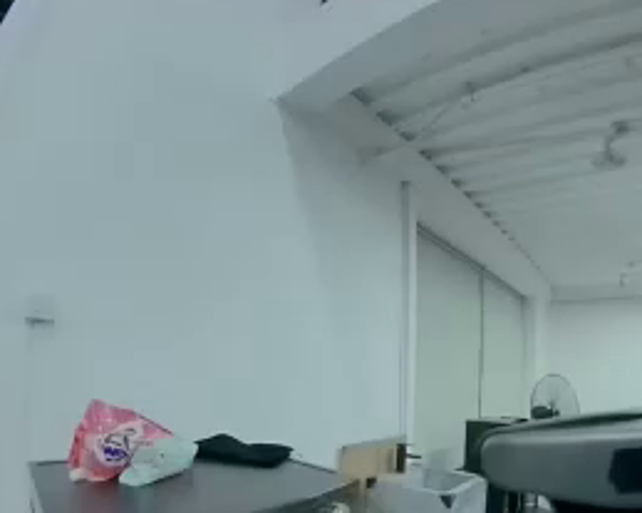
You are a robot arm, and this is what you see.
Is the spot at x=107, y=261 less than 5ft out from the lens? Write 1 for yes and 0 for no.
1

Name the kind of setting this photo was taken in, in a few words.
A white-walled indoor room

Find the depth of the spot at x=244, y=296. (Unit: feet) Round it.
5ft

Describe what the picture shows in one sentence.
A tilted view of a pale room shows a dark tabletop holding a pink and white plastic bag and a black item, with a fan, a pale bin and sliding panels farther back.

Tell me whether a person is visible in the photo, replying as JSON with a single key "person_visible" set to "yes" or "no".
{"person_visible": "no"}

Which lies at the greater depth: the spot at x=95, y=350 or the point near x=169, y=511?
the spot at x=95, y=350

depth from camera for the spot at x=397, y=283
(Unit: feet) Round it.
8ft

